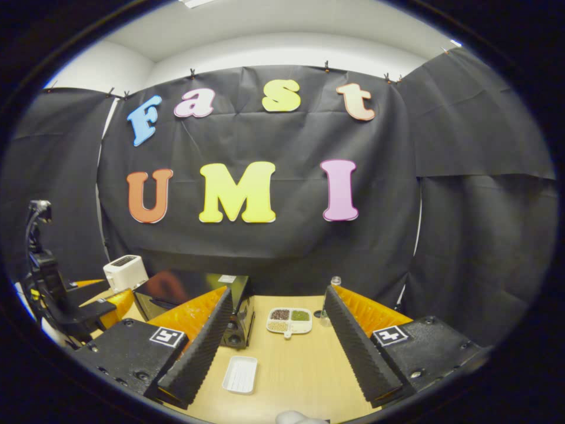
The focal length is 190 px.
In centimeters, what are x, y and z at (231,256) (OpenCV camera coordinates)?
(-23.0, 22.6, 80.3)

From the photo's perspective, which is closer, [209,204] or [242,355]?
[242,355]

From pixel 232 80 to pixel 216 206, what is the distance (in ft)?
2.59

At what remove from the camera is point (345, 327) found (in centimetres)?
9.0

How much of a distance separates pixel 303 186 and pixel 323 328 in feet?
2.10

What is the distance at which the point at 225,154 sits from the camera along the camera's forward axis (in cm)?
79.0

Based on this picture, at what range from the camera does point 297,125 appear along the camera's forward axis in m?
0.79

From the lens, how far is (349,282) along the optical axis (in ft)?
2.65

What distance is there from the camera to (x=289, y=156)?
31.29 inches

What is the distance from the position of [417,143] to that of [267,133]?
76.8 cm

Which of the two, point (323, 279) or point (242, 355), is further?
point (323, 279)

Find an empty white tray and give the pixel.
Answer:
(241, 374)

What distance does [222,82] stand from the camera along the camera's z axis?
29.77 inches

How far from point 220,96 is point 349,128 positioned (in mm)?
671

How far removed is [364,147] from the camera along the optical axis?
76.6 cm

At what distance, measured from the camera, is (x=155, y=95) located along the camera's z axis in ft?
2.34

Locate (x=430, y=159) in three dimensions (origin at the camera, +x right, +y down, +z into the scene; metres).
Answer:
(0.707, -0.289, 0.652)

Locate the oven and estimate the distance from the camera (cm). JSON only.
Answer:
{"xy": [180, 285], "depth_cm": 47.3}
